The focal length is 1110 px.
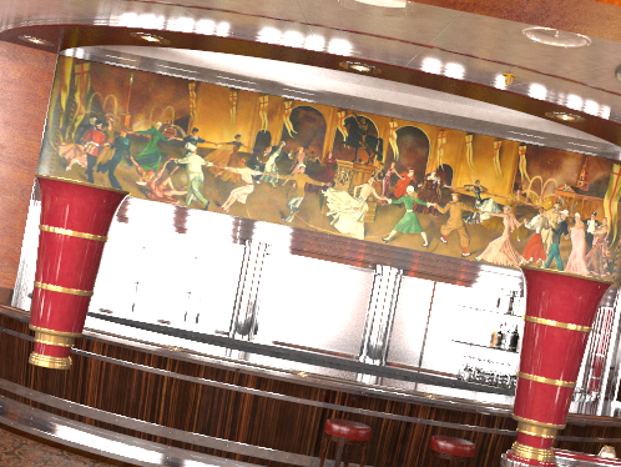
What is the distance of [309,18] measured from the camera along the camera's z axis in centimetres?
802

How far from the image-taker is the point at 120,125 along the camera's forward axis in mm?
11716

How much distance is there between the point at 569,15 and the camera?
2.22 metres

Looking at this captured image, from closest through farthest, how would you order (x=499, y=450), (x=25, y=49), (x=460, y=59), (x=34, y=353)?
1. (x=34, y=353)
2. (x=460, y=59)
3. (x=499, y=450)
4. (x=25, y=49)

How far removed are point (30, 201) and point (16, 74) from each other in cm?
131

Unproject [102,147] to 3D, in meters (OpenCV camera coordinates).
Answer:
(-2.18, -0.89, 11.71)

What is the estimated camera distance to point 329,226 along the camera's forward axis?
1166 centimetres

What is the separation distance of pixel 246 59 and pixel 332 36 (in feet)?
9.95

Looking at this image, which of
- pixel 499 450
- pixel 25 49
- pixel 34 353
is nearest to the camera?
pixel 34 353

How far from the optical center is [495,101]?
9568 millimetres

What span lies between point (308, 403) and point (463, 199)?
3.80 m

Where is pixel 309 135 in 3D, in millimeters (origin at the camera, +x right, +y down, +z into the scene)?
(-5, -1027, 11697)

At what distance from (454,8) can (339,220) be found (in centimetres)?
934

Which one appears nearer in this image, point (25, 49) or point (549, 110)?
point (549, 110)

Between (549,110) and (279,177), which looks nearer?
(549,110)

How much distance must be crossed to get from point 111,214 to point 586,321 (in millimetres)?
1945

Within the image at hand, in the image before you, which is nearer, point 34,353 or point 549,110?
point 34,353

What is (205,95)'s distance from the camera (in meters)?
11.7

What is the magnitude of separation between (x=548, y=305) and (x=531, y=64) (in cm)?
414

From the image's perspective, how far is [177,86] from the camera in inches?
462

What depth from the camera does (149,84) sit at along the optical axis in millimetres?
11729

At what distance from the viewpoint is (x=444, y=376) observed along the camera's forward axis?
1148cm

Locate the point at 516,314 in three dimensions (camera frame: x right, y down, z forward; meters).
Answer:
(2.17, 0.85, 11.55)
